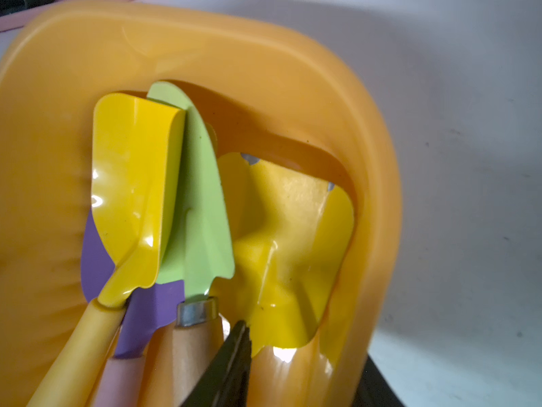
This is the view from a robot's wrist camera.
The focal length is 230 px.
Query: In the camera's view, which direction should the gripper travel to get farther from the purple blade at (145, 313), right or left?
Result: right
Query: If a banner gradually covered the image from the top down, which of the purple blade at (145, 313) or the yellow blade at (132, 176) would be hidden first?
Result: the yellow blade
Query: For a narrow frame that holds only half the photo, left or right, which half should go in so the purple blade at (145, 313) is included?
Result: left
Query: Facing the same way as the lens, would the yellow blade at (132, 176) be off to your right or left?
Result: left
